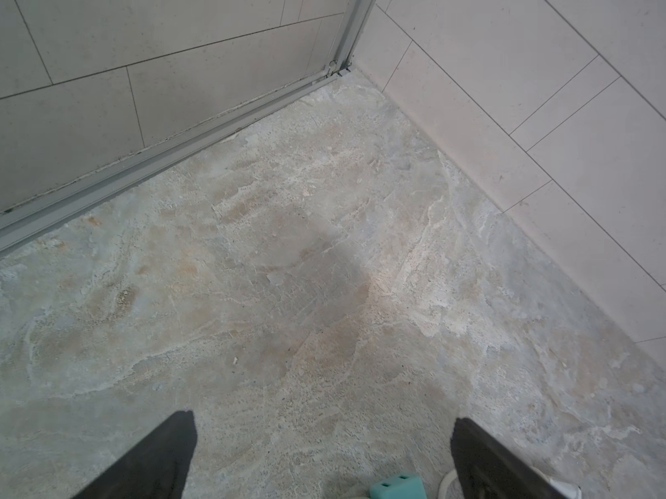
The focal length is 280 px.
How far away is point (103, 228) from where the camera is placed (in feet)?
0.740

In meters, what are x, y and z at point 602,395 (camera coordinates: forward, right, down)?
(0.400, 0.385, 0.196)

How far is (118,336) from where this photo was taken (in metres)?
0.198

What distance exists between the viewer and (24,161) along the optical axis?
0.763ft

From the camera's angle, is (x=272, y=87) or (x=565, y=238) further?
(x=565, y=238)

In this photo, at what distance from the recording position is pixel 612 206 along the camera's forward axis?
0.446 meters

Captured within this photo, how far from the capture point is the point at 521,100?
1.444 ft

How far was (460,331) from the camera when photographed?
340 millimetres

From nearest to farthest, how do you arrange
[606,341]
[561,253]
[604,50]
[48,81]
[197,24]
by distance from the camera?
1. [48,81]
2. [197,24]
3. [604,50]
4. [606,341]
5. [561,253]

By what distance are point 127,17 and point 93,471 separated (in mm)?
318

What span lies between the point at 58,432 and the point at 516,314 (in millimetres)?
493

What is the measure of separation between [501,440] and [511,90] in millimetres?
447

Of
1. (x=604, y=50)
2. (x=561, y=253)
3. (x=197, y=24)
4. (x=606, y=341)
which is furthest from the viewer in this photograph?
(x=561, y=253)

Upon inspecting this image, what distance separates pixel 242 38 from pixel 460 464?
0.424m

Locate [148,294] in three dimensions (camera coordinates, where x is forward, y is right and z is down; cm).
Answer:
(21.8, -14.9, 3.4)

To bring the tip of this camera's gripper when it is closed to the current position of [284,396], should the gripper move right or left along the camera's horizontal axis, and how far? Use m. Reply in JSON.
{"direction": "left", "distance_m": 0.037}

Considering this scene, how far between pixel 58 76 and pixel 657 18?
1.970ft

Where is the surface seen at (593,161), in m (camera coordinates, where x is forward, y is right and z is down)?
(0.432, 0.384, -0.119)

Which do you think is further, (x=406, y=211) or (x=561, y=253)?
(x=561, y=253)

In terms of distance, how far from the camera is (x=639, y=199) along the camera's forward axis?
0.426 metres

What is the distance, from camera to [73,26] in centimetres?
20.9

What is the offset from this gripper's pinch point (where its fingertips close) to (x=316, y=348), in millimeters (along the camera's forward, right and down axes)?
(165, -12, 31)

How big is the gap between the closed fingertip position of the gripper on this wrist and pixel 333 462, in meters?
0.168

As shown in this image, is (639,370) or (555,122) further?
(639,370)

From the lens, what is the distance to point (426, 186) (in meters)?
0.440

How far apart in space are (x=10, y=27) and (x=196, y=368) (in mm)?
247

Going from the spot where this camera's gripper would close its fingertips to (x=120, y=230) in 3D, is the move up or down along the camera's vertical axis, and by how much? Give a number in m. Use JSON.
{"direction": "up", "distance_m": 0.070}
